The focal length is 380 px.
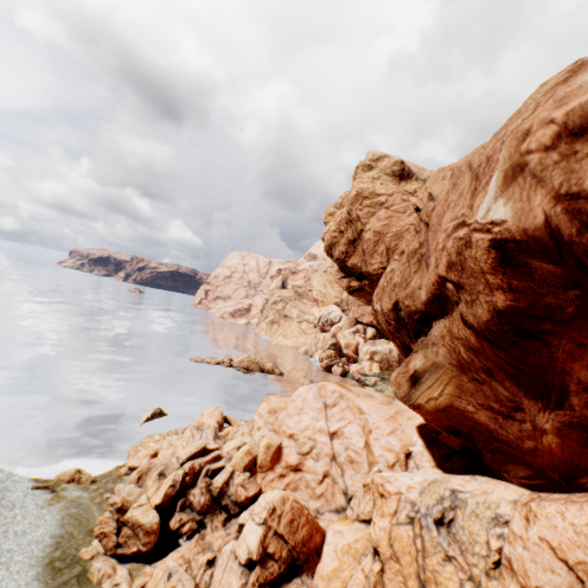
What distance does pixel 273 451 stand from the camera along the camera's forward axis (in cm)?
2380

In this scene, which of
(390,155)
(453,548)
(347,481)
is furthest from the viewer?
(390,155)

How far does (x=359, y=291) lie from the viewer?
5539 cm

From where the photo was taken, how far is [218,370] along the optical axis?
211 feet

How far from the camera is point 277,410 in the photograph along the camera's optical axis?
27.8 meters

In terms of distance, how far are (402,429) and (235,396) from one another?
35.0 metres

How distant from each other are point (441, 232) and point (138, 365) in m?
53.2

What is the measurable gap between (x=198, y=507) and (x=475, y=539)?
50.6ft

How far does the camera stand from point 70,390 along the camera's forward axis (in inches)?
1640

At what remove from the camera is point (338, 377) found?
79.8m

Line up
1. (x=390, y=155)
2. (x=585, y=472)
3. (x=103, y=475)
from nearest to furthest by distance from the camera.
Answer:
(x=585, y=472)
(x=103, y=475)
(x=390, y=155)

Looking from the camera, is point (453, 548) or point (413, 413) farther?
point (413, 413)

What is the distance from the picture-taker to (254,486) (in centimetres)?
2364

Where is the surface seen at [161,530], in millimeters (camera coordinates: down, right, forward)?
(13907, -7798, 21849)

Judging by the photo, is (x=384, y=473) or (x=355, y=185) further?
(x=355, y=185)

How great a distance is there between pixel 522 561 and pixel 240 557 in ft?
37.9

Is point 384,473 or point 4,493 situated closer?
point 384,473

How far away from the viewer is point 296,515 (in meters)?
18.7

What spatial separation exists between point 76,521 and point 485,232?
2544cm

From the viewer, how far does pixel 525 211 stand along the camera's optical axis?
11.1 m

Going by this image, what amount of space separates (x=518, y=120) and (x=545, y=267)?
5.41 metres

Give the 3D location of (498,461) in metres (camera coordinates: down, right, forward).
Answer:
(6.57, 7.95, 15.12)

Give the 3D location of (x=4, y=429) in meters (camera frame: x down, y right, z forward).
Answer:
(11.40, -24.32, 30.67)
